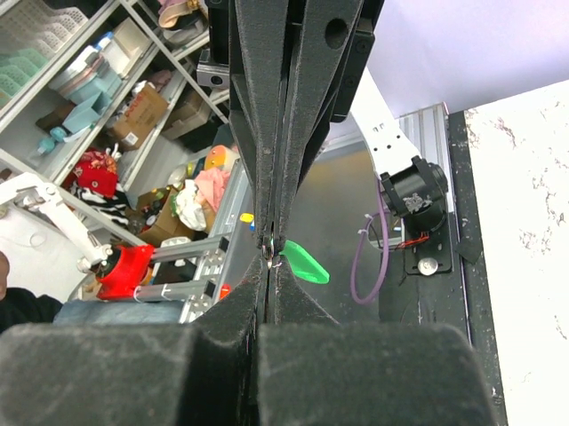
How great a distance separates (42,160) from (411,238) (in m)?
2.183

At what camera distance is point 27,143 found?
1.972 m

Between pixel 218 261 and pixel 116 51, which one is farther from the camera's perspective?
pixel 116 51

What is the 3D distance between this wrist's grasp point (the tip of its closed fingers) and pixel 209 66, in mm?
102

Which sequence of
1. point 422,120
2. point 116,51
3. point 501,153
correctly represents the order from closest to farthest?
point 501,153, point 422,120, point 116,51

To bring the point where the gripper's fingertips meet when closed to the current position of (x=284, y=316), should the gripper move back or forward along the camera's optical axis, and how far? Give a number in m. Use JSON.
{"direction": "back", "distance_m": 0.066}

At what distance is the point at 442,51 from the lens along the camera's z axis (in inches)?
25.13

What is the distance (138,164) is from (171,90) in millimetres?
720

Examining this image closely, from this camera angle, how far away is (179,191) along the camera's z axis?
219.4cm

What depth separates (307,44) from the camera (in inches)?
4.63

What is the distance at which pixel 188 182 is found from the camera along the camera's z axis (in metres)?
2.156

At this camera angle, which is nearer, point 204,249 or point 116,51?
point 204,249

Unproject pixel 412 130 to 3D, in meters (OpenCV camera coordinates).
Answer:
(0.265, -0.180, 0.736)

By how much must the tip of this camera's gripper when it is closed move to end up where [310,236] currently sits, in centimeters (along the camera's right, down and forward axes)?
(5.5, 2.5, 57.0)

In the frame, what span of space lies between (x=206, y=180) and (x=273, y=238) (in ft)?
6.673

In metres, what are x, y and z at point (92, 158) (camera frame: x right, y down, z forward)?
(-1.041, -0.304, 1.858)

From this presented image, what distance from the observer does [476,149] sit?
62.2 centimetres

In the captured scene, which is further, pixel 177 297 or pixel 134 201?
pixel 134 201

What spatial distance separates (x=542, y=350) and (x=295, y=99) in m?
0.462

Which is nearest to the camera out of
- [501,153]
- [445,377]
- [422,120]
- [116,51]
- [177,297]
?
[445,377]

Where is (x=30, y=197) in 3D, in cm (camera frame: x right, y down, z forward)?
(-55.8, -3.8, 75.1)

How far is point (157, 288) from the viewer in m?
0.847

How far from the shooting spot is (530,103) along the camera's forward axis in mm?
615

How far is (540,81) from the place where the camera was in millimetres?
642

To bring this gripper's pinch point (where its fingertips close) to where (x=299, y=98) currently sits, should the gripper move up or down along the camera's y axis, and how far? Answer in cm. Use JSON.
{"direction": "up", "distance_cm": 6.1}

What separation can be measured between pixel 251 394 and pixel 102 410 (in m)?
0.039

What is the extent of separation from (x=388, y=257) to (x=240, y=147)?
45.7cm
